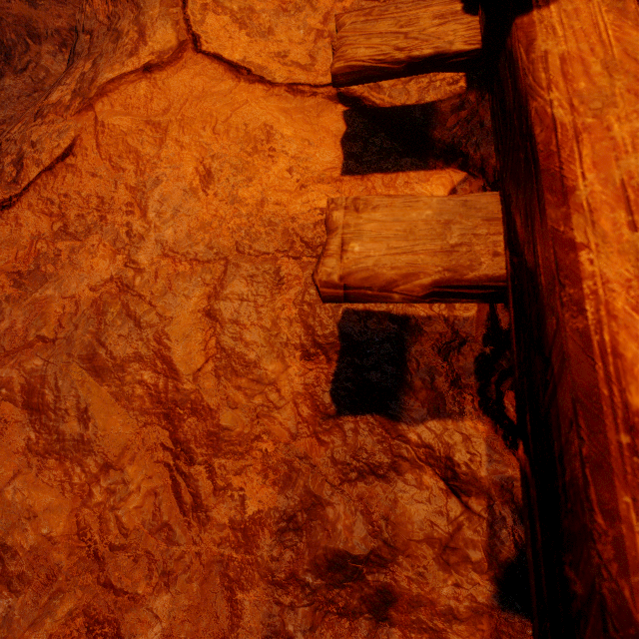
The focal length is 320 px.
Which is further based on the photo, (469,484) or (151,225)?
(151,225)

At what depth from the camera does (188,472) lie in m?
1.05

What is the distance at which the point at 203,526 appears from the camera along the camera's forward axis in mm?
1016

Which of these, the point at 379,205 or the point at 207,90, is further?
the point at 207,90

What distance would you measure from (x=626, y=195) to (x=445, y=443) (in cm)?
75

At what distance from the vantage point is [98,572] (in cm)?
98

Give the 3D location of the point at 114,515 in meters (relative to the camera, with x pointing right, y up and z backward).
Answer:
(-0.67, -0.64, -1.04)

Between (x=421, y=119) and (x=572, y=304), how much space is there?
3.47 feet

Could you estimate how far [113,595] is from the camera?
0.97 metres

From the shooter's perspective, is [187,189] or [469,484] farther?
[187,189]

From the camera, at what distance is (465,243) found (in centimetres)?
66

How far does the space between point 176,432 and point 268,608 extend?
0.59m

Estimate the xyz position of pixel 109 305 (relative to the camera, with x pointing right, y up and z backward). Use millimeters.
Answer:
(-779, 54, -1185)

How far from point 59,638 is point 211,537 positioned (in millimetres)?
483

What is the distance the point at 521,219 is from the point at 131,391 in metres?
1.23

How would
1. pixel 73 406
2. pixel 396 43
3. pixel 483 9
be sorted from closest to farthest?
1. pixel 483 9
2. pixel 396 43
3. pixel 73 406

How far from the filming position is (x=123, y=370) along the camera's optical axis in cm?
113

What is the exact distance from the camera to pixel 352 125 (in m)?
1.26

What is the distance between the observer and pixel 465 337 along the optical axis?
100 centimetres

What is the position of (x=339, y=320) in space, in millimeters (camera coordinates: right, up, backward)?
(71, -5, -1105)

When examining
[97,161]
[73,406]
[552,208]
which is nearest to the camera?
[552,208]

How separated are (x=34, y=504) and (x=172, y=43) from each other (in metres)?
1.88

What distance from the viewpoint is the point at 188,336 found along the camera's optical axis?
112 cm
